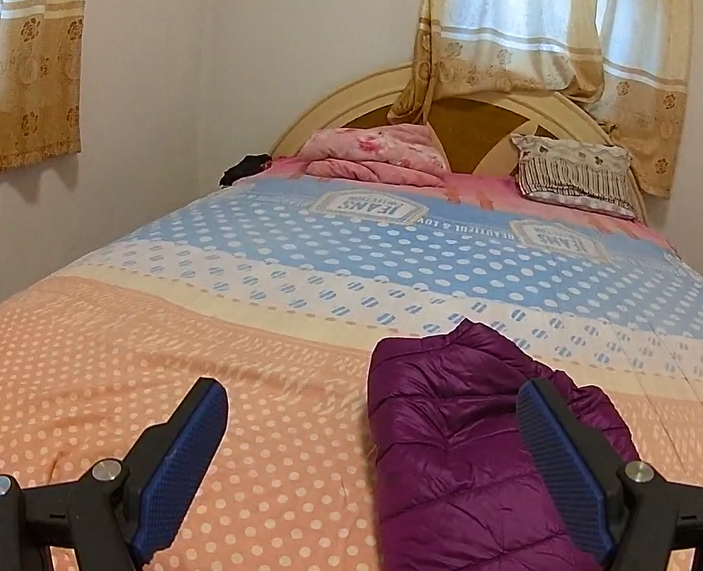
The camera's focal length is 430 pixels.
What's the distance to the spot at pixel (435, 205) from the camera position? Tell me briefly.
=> Looks like 1.32 meters.
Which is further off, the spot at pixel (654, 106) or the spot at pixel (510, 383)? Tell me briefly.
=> The spot at pixel (654, 106) is the more distant one.
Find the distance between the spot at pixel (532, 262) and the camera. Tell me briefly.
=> Close to 0.94 meters.
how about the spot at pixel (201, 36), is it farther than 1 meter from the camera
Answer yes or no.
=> yes
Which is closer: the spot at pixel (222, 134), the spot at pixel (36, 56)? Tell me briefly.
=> The spot at pixel (36, 56) is nearer the lens.
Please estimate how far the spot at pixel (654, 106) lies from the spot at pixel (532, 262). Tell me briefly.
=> roughly 1.43 meters
